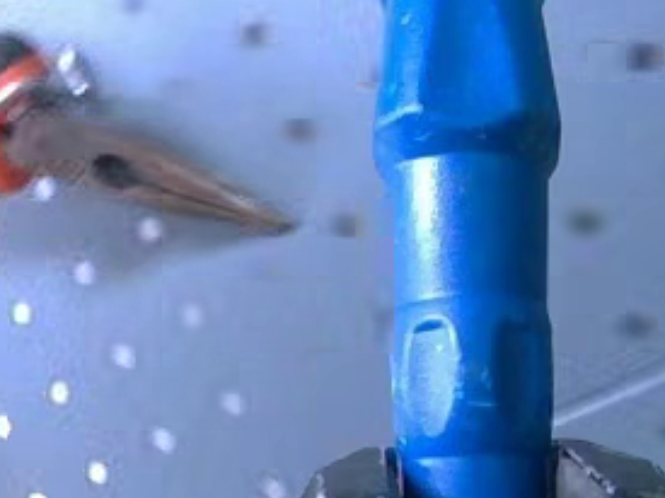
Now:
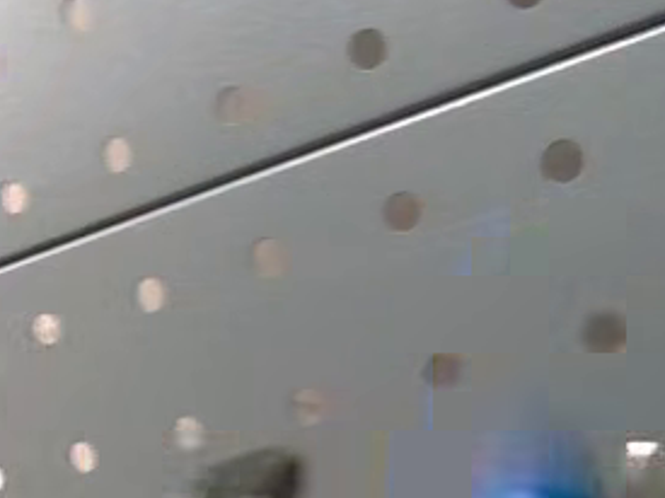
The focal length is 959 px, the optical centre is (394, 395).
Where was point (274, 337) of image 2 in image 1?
out of view
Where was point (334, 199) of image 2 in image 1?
hidden
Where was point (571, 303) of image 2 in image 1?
out of view
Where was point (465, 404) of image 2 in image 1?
out of view
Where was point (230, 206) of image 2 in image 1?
out of view
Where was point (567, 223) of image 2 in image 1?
hidden
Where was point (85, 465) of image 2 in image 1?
out of view
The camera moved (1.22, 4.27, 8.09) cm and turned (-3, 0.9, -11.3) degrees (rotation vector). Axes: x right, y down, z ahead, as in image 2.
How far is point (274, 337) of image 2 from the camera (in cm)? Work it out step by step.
In image 1: out of view, so can't triangulate
Estimated depth: about 15.3 cm
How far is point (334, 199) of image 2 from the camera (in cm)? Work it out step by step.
In image 1: hidden, so can't triangulate
Estimated depth: about 14.5 cm
